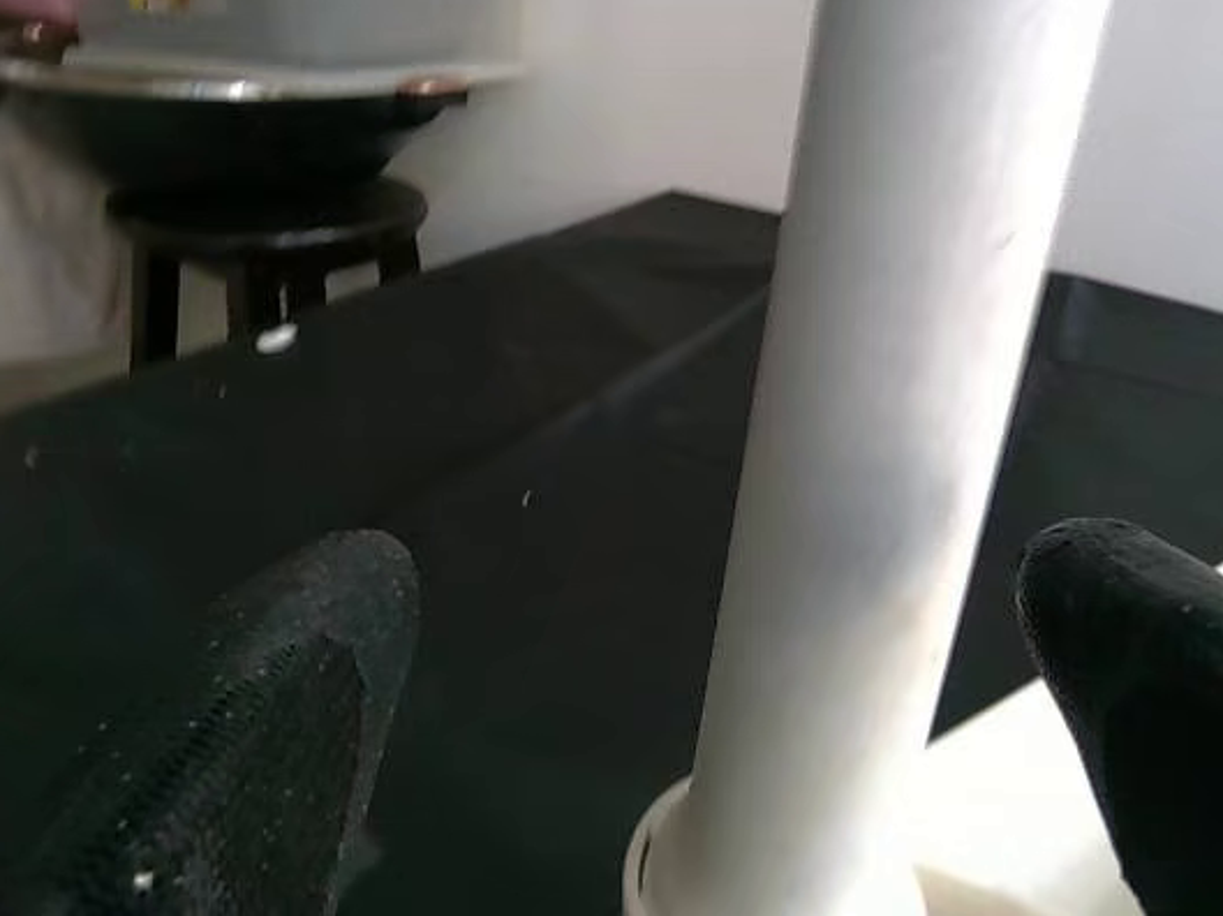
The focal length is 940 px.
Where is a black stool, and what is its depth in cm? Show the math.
Location: (264, 234)
Edges: (132, 281), (418, 240)
Apparent size = √((418 − 132)² + (281 − 240)²) = 289 px
Actual size ≈ 25.3 cm
Depth = focal length × actual size ÷ apparent size = 940 × 25.3 ÷ 289 = 82.3 cm
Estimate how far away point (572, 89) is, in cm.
84.7
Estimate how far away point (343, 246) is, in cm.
82.0
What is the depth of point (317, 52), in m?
0.76
